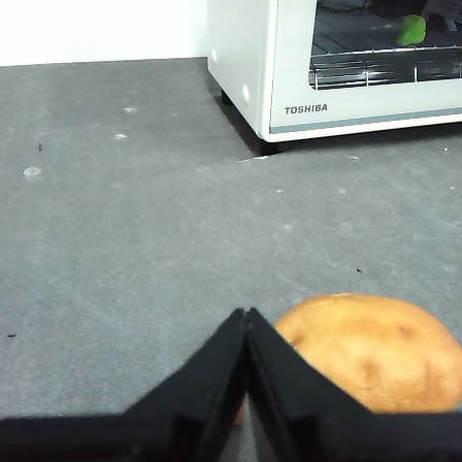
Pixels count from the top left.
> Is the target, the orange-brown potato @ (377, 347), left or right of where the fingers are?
right
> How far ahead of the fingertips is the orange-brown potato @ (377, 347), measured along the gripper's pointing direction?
2.2 inches
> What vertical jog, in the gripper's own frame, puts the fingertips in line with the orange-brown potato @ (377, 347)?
down: 1.6 inches
